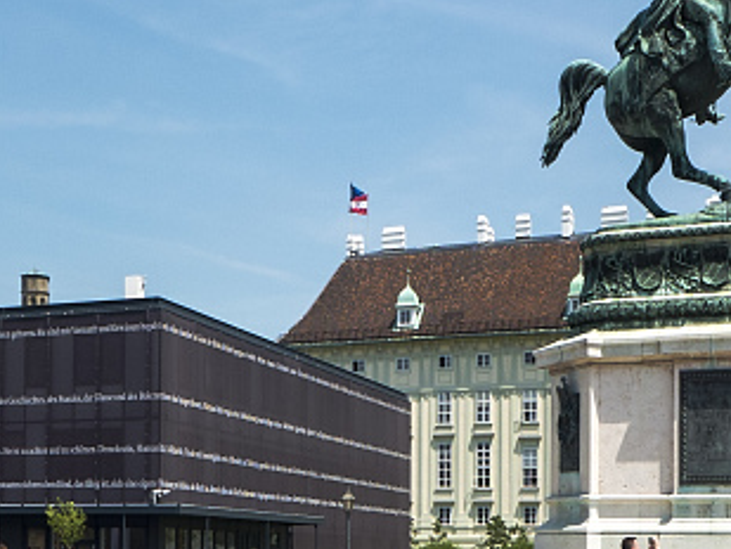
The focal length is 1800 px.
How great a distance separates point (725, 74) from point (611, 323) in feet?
15.2

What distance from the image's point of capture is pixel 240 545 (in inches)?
2804

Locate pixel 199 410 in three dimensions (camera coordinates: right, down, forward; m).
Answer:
(-6.07, 4.98, 65.88)

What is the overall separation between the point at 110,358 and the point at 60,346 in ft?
7.21

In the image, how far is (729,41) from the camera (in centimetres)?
3045

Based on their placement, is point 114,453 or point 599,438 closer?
point 599,438

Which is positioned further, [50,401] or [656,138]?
[50,401]

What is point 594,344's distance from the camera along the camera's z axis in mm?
28658

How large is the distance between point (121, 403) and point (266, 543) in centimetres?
1356

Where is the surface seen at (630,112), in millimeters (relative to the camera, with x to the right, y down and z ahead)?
(4624, -2829, 31483)

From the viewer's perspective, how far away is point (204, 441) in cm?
6632

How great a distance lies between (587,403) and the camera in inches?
1139

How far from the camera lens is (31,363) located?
6459cm

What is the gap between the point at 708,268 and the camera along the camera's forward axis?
95.6 feet

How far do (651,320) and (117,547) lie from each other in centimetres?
3750

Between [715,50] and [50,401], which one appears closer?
[715,50]

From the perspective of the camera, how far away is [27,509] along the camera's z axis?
6318 cm

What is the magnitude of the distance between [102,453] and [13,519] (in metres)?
4.43

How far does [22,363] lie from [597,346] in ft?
130

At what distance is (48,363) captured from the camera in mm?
64288

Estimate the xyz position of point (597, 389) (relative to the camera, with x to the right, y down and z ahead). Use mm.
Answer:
(3710, 1837, 28881)
